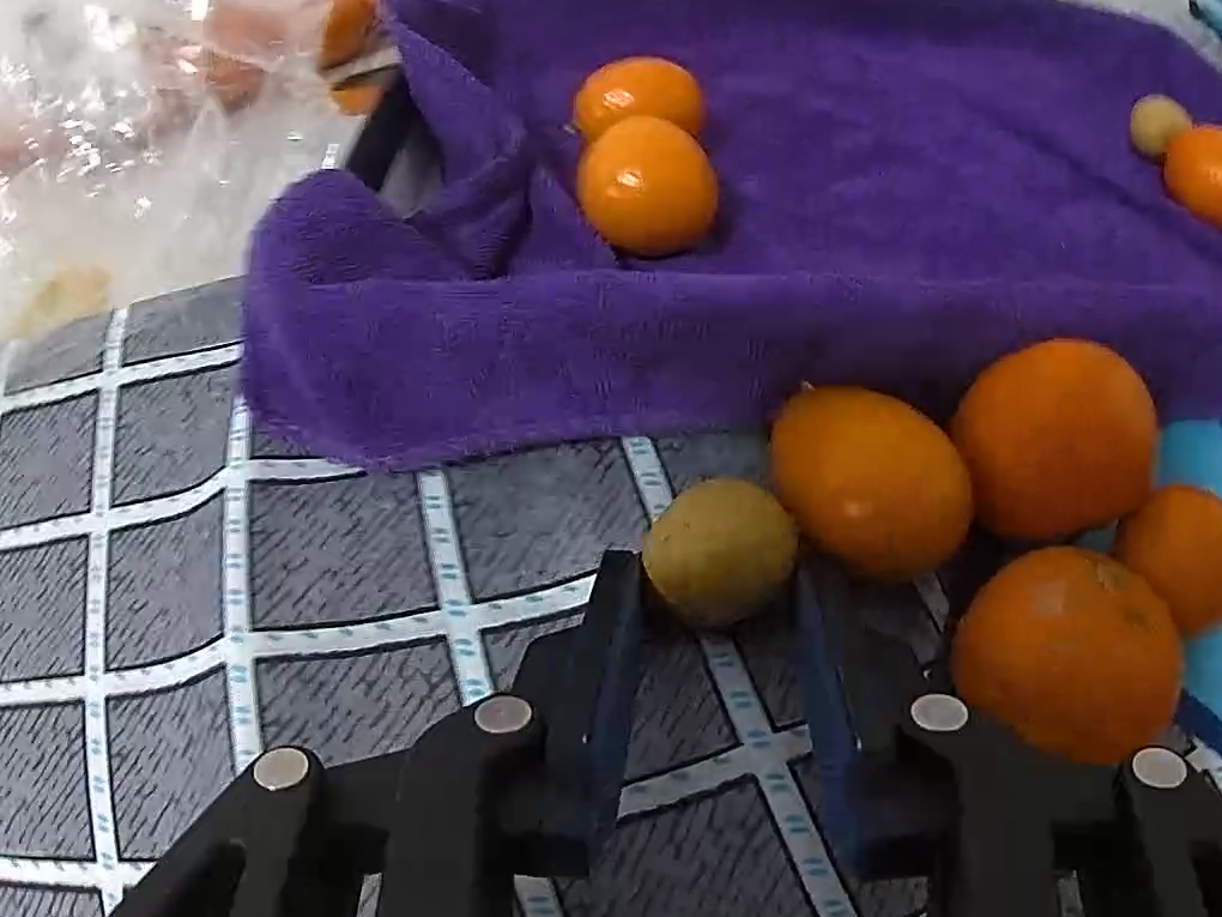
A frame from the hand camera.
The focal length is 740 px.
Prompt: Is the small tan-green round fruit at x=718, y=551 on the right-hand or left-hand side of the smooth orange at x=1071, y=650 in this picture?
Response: left

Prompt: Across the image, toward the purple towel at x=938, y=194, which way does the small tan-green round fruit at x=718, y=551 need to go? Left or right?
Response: right

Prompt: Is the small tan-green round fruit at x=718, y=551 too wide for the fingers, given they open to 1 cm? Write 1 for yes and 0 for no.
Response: 1

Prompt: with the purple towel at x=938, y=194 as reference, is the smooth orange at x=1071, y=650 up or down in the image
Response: down

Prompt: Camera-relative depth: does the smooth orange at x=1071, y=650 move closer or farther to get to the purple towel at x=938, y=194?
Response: farther

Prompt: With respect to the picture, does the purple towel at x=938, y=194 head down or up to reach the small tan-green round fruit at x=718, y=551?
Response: down

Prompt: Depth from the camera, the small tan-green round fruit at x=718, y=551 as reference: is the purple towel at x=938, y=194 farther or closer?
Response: farther

